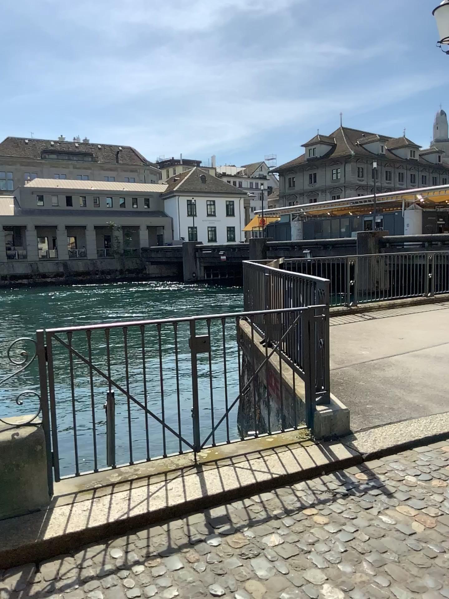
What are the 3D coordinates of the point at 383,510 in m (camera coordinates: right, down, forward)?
(0.88, 1.19, 2.78)

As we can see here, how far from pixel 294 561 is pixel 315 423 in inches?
61.8

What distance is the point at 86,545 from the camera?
267cm

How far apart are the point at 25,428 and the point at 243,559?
1445 mm

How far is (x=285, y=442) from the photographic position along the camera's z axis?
148 inches

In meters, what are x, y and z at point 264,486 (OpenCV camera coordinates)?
(0.25, 1.20, 3.17)

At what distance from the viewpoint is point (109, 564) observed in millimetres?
2488

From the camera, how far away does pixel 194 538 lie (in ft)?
8.69

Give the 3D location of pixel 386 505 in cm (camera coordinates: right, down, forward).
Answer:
(91, 118, 283)

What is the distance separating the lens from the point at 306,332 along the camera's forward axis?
3994mm

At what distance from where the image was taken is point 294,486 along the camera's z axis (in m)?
3.15

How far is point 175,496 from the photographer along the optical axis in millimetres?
3098

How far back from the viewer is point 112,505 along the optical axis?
3.01 metres

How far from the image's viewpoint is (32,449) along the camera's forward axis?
2.94m
